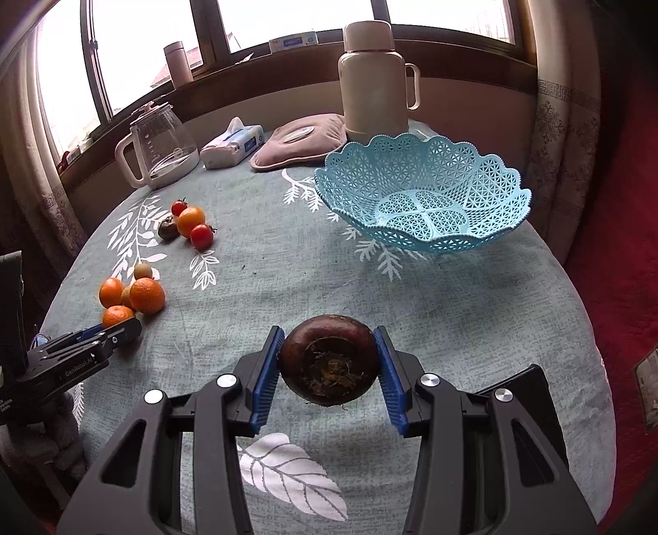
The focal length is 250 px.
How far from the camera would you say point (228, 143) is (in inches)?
17.16

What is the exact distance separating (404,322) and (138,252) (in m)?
0.374

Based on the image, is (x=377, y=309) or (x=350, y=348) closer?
(x=350, y=348)

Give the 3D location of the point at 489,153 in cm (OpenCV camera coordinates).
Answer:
(55.0, -39.4, 65.8)

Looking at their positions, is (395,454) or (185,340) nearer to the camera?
(395,454)

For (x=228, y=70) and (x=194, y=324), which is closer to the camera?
(x=194, y=324)

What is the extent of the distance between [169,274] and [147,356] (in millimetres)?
112

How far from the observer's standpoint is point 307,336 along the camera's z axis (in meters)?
0.100

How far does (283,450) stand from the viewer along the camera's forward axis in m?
0.123

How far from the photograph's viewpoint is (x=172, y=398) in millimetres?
68

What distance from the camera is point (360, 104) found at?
0.370 metres

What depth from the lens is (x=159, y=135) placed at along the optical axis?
43.5 cm

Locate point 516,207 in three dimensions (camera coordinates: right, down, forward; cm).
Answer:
(18.1, -6.0, 18.6)

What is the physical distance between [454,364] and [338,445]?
0.292 feet

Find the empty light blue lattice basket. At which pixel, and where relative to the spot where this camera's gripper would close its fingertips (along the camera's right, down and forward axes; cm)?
(424, 194), offset (11.7, -12.8, 15.1)

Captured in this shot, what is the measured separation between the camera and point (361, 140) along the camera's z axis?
1.358 ft

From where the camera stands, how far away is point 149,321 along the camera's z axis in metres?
0.209

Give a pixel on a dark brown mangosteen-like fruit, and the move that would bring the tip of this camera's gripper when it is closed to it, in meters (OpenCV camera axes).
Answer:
[328, 364], offset (0.000, 0.001, -0.032)

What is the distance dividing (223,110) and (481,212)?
69.8cm
